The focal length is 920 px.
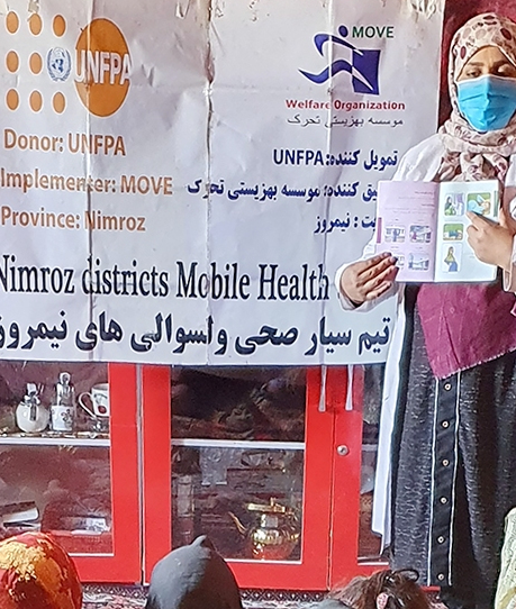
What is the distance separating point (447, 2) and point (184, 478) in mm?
1287

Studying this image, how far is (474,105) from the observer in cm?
178

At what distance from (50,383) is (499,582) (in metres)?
1.19

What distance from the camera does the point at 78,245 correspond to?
2.11 m

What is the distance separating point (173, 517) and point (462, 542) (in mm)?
777

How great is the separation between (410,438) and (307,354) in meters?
0.35

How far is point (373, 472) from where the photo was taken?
227 cm

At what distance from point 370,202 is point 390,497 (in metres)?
0.65

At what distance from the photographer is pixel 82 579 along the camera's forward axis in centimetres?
232

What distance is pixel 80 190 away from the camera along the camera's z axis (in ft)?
6.84

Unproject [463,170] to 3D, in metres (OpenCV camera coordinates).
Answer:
(0.41, -0.27, 1.83)

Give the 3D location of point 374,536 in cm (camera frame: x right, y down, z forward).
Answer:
(29, 58, 227)

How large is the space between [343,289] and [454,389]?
31 cm

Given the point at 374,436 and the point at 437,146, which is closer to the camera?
the point at 437,146

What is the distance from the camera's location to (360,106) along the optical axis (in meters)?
2.02

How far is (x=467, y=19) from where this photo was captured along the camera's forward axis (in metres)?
2.00

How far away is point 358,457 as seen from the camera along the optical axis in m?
2.23

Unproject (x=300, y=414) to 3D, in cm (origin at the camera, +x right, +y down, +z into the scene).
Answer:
(10, 27, 225)

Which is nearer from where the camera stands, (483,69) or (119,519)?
(483,69)

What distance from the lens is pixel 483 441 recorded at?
72.6 inches
